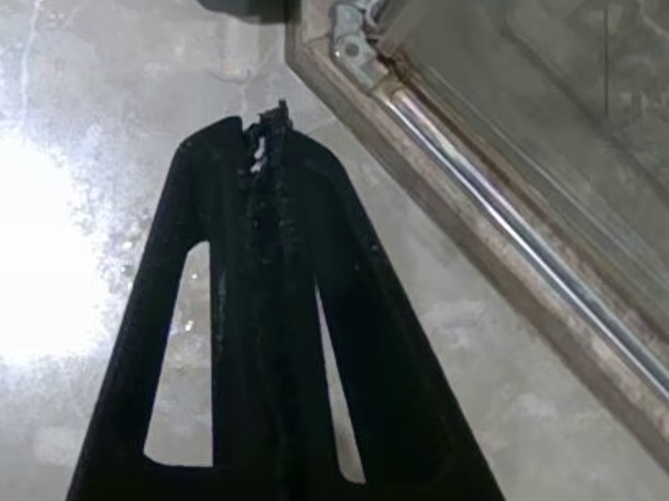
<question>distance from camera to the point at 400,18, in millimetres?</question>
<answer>534 mm</answer>
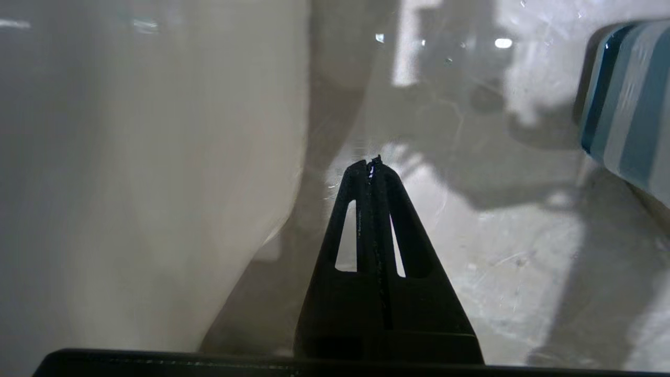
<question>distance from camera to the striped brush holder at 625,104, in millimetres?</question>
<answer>228 mm</answer>
